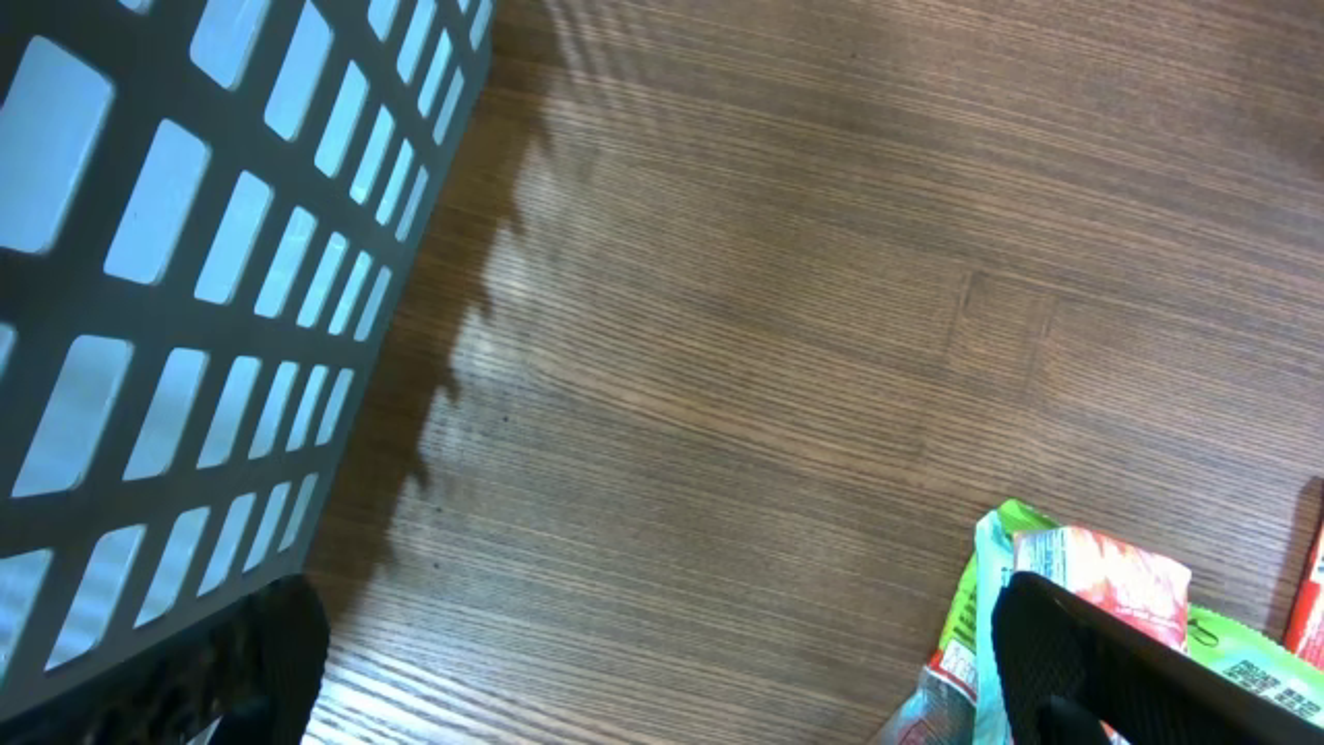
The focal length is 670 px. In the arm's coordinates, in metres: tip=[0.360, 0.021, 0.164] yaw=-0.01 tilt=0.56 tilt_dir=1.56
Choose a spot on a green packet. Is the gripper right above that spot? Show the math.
Green packet: pixel (1234, 650)
Going straight down, the gripper lands at: (660, 503)
Error right in the picture ≈ 0.218 m
Error up in the picture ≈ -0.052 m
Picture right, in the arm's axes = (cos(yaw), sin(yaw)) = (cos(-0.01), sin(-0.01)) = (1.000, -0.010)
Picture up, in the arm's axes = (-sin(yaw), cos(yaw)) = (0.010, 1.000)
Move = error right * picture right + error up * picture up = 0.218 * (1.000, -0.010) + (-0.052) * (0.010, 1.000) = (0.217, -0.054) m
Target = tip + move = (0.360, 0.021) + (0.217, -0.054) = (0.577, -0.033) m
Distance to move = sqrt(0.217^2 + (-0.054)^2) = 0.224 m
Lined up (within 0.02 m)? 0.224 >= 0.02, so no
